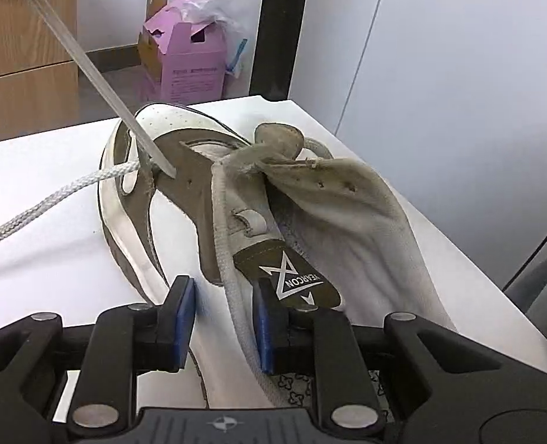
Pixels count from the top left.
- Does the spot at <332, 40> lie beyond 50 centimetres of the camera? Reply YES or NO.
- YES.
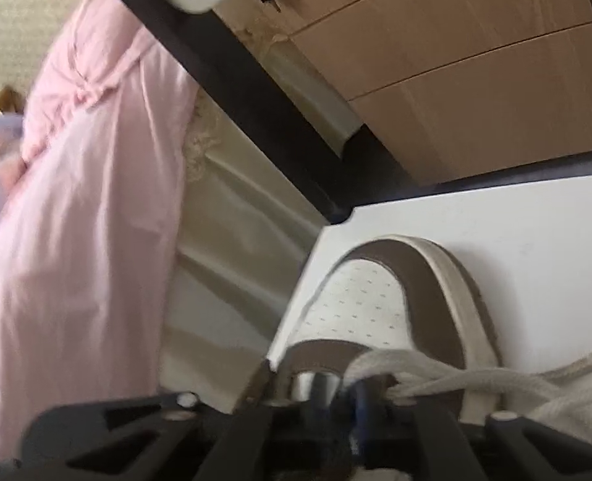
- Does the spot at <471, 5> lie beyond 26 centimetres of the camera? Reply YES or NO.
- YES.
